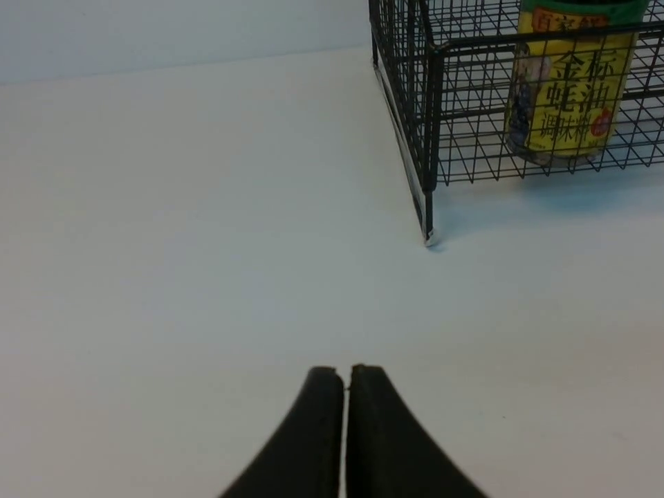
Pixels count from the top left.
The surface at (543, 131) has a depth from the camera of 34.9 centimetres.
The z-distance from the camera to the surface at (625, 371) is 26.8 centimetres.
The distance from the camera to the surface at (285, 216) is 36.5 centimetres.
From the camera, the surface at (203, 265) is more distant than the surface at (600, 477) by 25.2 centimetres.
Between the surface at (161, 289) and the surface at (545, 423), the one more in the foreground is the surface at (545, 423).
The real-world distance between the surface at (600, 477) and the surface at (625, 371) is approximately 20.8 centimetres.
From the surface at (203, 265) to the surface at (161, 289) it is 2.6 centimetres.
